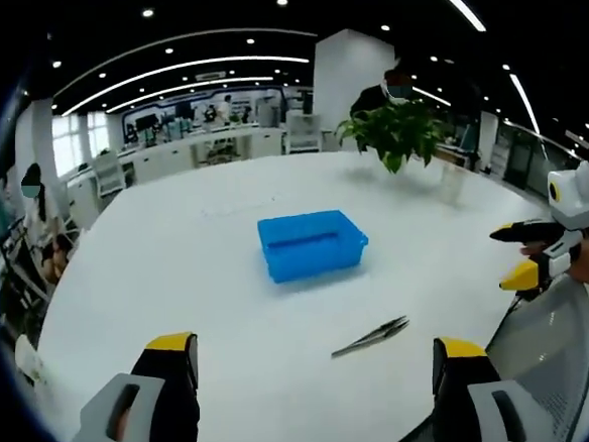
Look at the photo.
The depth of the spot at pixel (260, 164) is 0.97m.
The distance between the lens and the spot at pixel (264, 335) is 0.24m.
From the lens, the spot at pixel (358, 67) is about 2.39m away.
